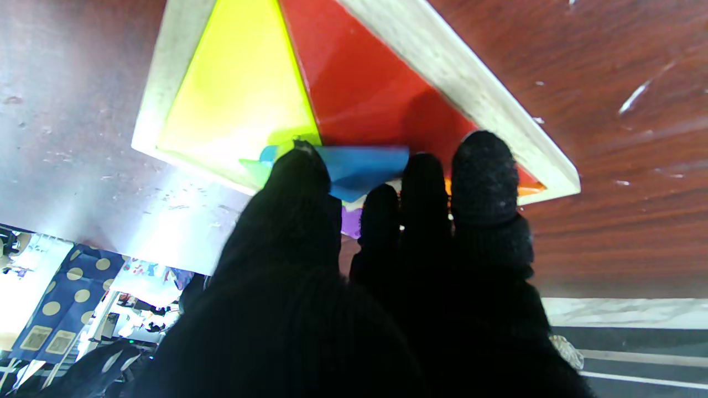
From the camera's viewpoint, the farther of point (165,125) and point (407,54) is point (165,125).
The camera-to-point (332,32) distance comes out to 8 centimetres.
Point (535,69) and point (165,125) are 14 centimetres apart.
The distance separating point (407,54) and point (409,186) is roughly 5 centimetres.
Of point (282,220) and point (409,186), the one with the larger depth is point (409,186).
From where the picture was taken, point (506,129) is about 10 centimetres away.
